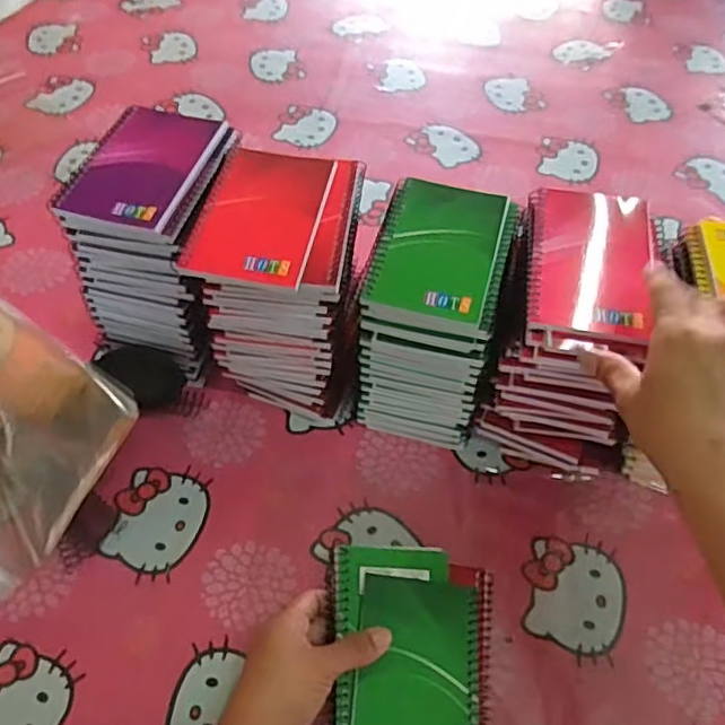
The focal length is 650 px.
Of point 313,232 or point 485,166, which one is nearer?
point 313,232

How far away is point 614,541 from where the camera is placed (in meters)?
0.503

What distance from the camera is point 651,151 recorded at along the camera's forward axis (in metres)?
0.788

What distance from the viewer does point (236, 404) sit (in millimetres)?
566

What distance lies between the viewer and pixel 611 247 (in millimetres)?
452

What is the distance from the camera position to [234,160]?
48.7 cm

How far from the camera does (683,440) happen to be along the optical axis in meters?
0.316

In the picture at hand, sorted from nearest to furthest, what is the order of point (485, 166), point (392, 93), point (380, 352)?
point (380, 352) < point (485, 166) < point (392, 93)

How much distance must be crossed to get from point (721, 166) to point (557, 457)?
0.478m

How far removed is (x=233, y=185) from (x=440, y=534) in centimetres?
30.6

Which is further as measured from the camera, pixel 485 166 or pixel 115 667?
pixel 485 166

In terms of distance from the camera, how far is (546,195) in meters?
0.481

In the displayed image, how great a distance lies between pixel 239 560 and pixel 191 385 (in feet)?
0.534

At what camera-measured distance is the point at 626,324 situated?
1.359 ft

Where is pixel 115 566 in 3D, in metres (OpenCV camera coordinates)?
(-0.184, 0.152, 0.484)

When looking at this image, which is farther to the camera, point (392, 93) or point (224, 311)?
point (392, 93)

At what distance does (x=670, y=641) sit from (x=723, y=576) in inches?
7.68

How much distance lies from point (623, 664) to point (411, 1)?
948mm

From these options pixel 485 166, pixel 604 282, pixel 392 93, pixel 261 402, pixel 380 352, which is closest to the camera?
pixel 604 282

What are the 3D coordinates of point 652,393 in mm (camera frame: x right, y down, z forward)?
(150, 16, 337)

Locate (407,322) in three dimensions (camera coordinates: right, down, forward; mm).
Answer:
(31, -27, 446)

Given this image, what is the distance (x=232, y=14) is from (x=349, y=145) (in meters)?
0.363

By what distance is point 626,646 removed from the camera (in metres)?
0.461
